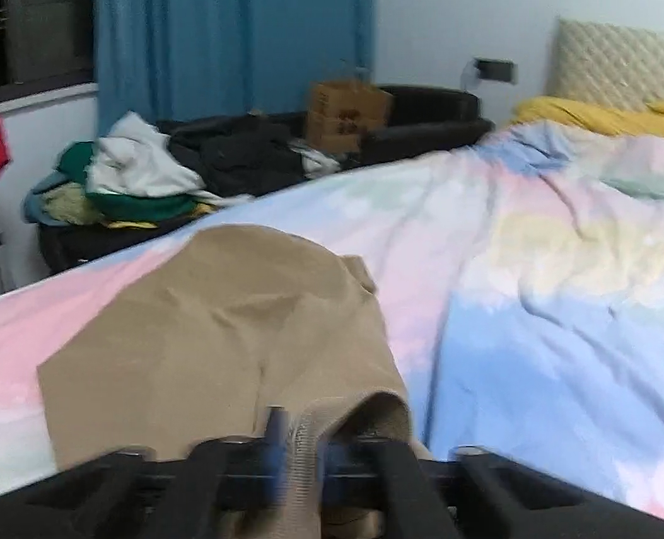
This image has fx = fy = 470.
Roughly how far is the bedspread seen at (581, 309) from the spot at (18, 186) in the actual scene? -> 1625 mm
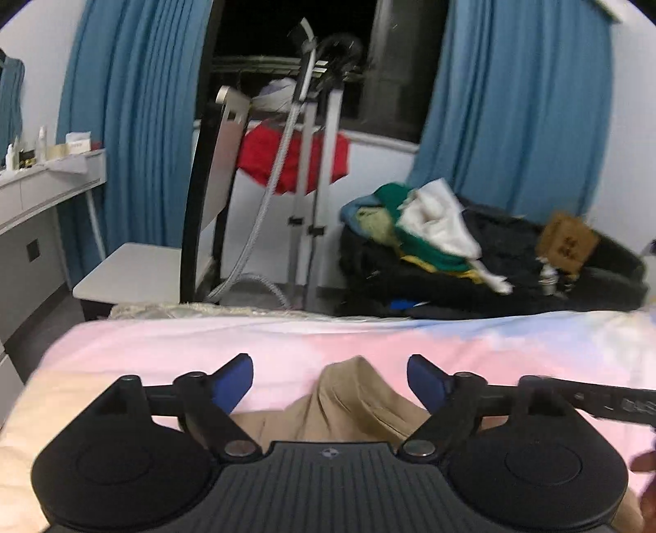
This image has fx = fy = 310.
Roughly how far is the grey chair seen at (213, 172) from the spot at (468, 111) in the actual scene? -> 1244 mm
